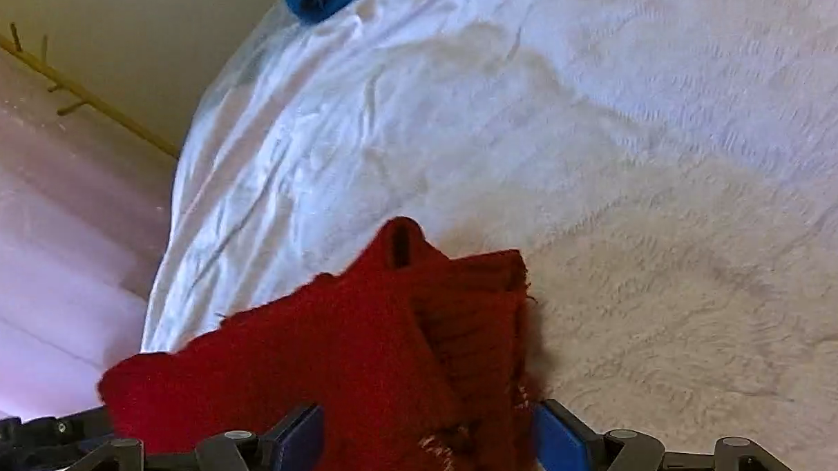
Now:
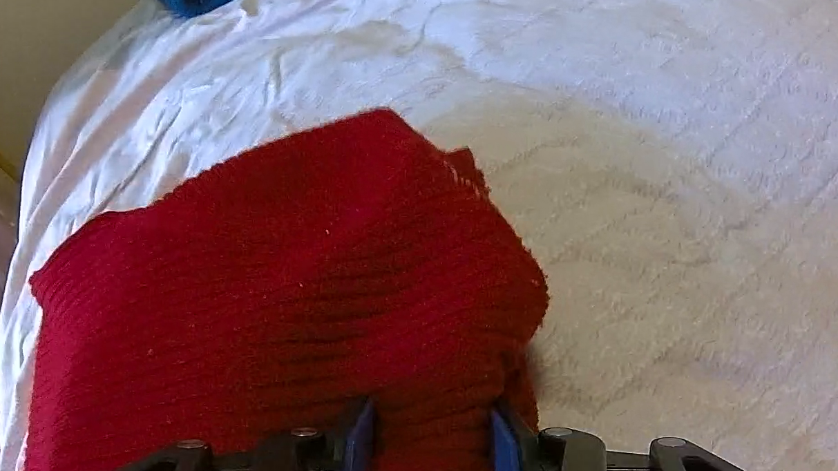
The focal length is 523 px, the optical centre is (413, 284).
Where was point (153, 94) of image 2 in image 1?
[275, 118]
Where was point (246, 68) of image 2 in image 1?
[349, 92]
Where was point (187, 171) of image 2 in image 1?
[291, 217]
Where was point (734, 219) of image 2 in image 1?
[827, 330]
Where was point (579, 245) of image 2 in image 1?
[629, 353]
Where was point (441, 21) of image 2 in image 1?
[536, 21]
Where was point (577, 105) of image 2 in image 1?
[666, 141]
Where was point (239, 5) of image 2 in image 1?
[355, 9]
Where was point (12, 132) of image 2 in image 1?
[185, 126]
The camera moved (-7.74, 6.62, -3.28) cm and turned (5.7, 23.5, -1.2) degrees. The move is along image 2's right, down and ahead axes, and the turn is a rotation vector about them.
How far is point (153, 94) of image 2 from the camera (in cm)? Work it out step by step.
Match in image 1: (275, 118)
Lens distortion: too large to triangulate
Depth by eye ≈ 49.7 cm
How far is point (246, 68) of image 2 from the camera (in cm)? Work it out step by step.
Match in image 1: (349, 92)
Lens distortion: too large to triangulate
Depth by eye ≈ 43.5 cm
